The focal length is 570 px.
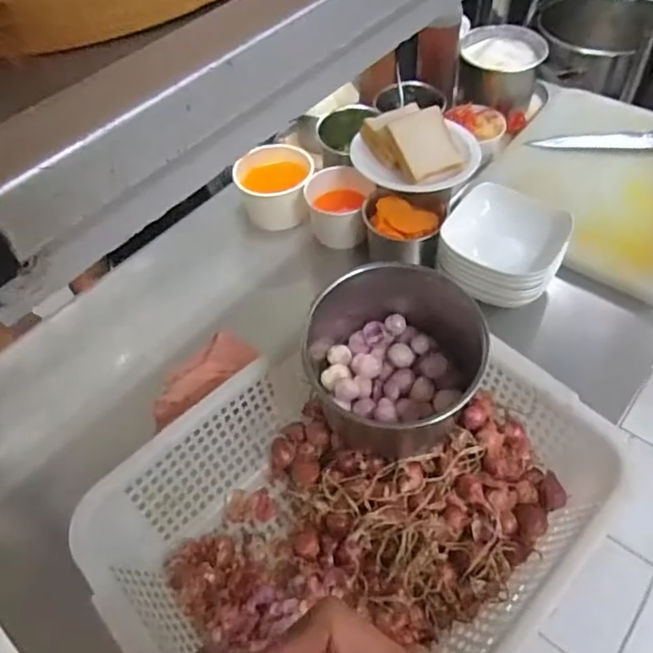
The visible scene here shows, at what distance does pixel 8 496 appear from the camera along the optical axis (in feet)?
2.205

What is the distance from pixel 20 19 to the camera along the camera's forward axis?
143 millimetres

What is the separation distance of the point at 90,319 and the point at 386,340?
1.409ft

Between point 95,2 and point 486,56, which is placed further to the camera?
point 486,56

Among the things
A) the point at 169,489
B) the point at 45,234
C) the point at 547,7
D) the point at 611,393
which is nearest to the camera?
the point at 45,234

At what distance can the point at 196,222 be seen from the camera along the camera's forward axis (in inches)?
36.71

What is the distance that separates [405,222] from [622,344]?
34.4 centimetres

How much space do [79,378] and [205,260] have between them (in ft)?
0.849

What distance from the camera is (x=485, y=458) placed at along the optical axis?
57.6 cm

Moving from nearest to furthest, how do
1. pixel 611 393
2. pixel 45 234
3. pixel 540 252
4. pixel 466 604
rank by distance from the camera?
1. pixel 45 234
2. pixel 466 604
3. pixel 540 252
4. pixel 611 393

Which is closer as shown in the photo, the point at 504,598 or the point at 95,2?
the point at 95,2

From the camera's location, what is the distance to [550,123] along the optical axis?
101.1 centimetres

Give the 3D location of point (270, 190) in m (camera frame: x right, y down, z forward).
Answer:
(-0.086, -0.207, 0.868)

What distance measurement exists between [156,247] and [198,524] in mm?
451

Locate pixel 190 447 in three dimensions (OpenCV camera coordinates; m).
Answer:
(-0.140, 0.124, 0.593)

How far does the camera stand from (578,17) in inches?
63.95

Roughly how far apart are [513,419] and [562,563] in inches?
6.53

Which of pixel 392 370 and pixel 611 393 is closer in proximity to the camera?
pixel 392 370

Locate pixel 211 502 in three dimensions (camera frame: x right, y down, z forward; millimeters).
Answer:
(-127, 193, 635)

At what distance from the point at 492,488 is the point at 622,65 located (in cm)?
136.0

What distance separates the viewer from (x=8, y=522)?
2.183 feet

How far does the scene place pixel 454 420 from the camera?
1.984ft

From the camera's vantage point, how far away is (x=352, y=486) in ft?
1.953
